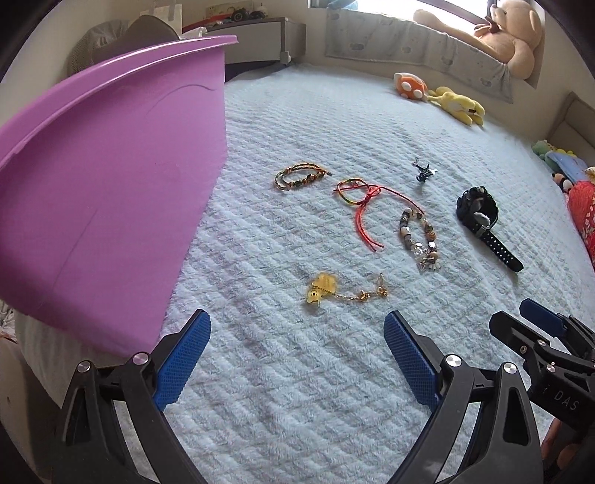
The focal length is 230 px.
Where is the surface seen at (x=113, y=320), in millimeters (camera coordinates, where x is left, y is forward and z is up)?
(109, 97, -42)

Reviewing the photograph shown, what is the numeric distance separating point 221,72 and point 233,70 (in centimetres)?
84.4

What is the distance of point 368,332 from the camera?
0.167 meters

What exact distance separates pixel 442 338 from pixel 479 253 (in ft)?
0.450

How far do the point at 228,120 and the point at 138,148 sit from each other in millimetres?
376

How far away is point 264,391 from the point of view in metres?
0.137

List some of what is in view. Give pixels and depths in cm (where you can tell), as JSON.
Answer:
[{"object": "large tan bear", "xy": [501, 33]}, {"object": "purple plastic bin", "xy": [111, 185], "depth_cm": 8.5}, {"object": "red cord bracelet", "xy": [365, 201]}, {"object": "braided brown-and-gold bracelet", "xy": [299, 177]}, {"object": "small dark knotted cord", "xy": [422, 172]}, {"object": "gold chain", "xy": [334, 292]}]

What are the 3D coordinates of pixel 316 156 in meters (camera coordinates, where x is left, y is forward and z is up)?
(-0.028, 0.317, 0.136)

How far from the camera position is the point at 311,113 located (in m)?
0.432

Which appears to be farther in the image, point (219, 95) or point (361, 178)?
point (361, 178)

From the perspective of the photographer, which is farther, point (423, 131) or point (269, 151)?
point (423, 131)

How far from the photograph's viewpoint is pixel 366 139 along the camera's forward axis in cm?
36.8

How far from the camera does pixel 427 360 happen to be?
0.227 feet

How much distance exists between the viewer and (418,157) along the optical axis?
34.6 centimetres

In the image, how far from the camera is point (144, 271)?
5.18 inches

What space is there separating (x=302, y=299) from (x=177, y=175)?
0.480 ft

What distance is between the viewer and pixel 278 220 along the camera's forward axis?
0.779 feet

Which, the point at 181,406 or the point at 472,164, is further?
the point at 472,164
